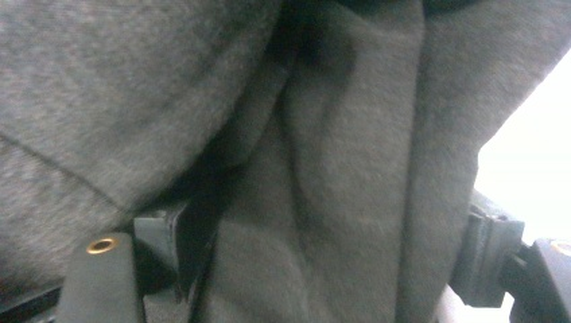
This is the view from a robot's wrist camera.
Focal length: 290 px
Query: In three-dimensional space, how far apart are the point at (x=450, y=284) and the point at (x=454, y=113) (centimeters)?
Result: approximately 5.1 centimeters
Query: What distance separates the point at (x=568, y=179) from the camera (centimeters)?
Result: approximately 12.1 centimeters
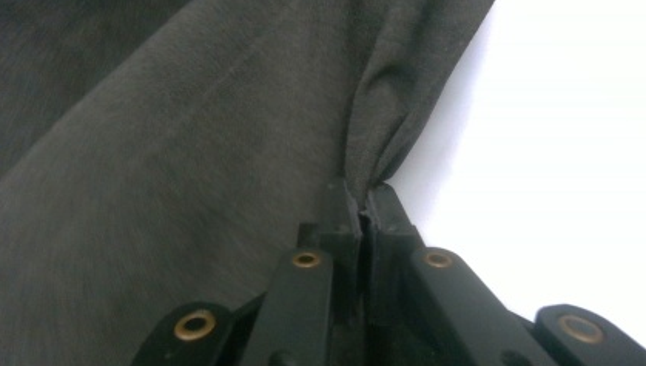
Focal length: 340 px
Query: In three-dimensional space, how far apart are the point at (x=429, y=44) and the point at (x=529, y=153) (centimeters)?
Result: approximately 6.8 centimeters
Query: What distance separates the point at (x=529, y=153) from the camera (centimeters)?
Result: approximately 14.3 centimeters
